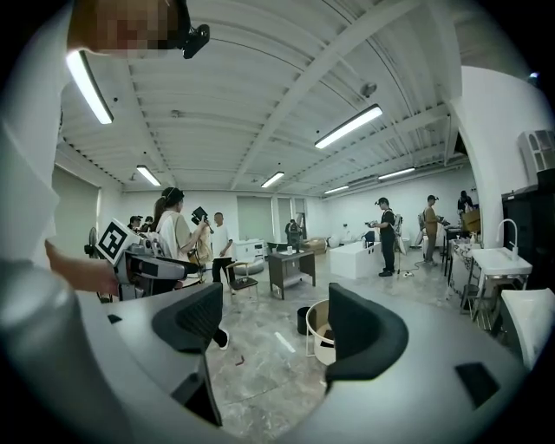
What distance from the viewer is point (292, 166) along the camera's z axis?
3649mm

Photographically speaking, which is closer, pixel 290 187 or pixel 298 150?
pixel 298 150

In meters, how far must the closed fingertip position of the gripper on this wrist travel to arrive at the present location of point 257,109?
2.202

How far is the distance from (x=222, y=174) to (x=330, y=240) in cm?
543.9

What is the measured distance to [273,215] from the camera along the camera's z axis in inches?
211.29

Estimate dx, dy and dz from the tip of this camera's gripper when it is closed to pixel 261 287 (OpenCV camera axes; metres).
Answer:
(-0.279, 1.402, 2.507)

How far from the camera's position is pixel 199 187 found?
4171 mm

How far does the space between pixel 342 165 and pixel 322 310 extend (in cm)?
388.2

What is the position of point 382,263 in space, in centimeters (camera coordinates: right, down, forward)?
(298.3, 120.3, 291.3)

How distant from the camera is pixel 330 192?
5.777m

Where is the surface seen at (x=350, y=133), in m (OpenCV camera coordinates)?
(1.491, -1.702, 2.081)

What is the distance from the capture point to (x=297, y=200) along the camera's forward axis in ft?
18.517

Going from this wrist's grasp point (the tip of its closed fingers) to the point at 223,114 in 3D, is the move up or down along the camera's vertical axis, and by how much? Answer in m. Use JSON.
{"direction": "up", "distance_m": 1.601}

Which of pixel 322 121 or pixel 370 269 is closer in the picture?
pixel 322 121

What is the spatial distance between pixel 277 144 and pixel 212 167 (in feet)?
6.218

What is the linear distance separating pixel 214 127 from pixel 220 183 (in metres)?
2.811

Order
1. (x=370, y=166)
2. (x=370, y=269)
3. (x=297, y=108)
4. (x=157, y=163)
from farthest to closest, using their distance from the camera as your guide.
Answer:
(x=370, y=166) > (x=370, y=269) > (x=157, y=163) > (x=297, y=108)

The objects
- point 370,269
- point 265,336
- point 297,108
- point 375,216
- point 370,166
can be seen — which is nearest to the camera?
point 265,336

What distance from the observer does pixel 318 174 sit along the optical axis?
433.4 cm

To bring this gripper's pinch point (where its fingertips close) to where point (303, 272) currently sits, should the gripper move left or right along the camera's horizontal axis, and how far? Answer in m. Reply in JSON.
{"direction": "right", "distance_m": 0.637}

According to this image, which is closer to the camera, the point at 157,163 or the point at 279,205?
the point at 157,163

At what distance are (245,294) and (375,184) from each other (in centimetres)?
579.5

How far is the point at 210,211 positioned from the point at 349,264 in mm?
4529

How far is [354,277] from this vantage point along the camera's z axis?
2.406 meters

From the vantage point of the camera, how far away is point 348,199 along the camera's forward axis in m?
5.741

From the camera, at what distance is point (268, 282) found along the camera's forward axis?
9.385 ft

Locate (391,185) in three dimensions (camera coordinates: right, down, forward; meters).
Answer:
(4.489, -1.331, 3.964)
